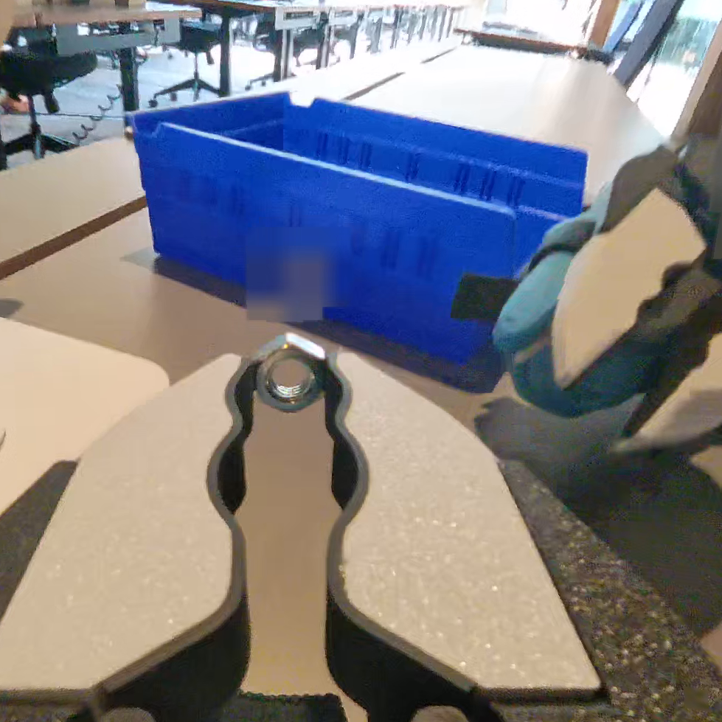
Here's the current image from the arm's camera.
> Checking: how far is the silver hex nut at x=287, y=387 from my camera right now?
0.139 m
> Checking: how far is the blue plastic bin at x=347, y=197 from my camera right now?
0.368 m
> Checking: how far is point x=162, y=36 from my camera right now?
2.805 m
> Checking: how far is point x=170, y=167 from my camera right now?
0.426 m
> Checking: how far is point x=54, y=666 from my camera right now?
0.058 m
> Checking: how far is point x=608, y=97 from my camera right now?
1.700 m
